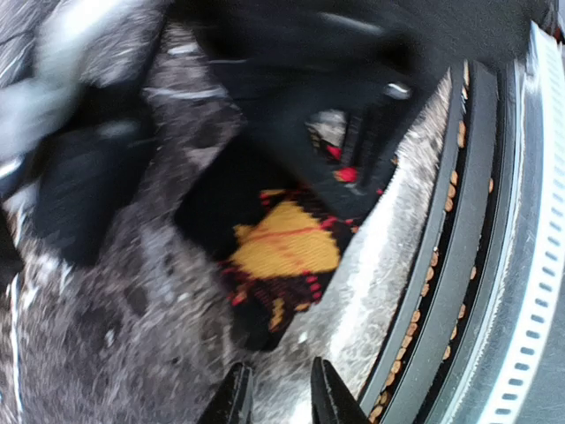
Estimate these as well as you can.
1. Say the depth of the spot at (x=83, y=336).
14.0 cm
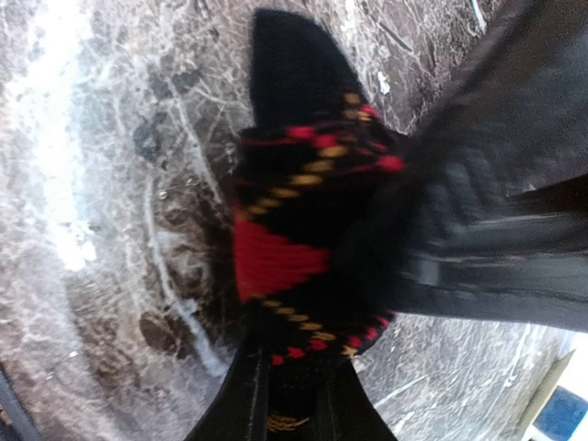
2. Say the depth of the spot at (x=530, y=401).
32.7 cm
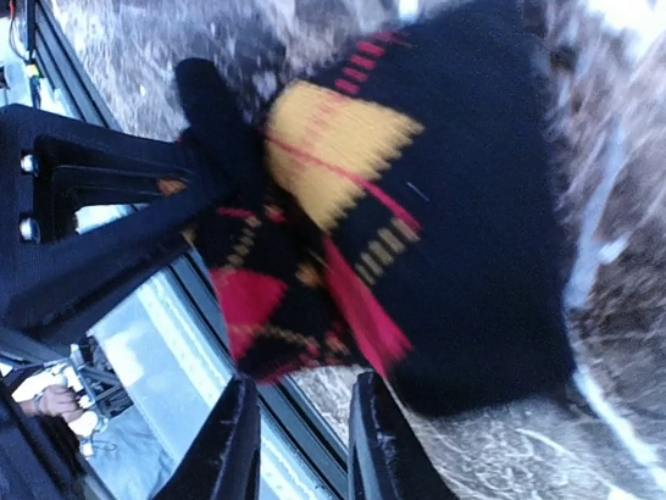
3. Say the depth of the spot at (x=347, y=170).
9.1 cm
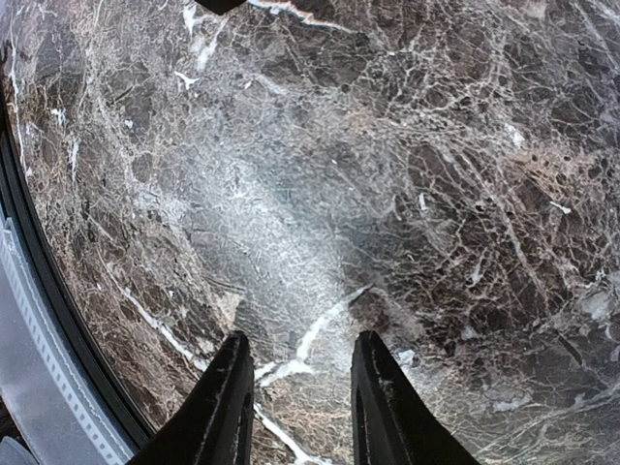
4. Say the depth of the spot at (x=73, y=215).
19.3 cm
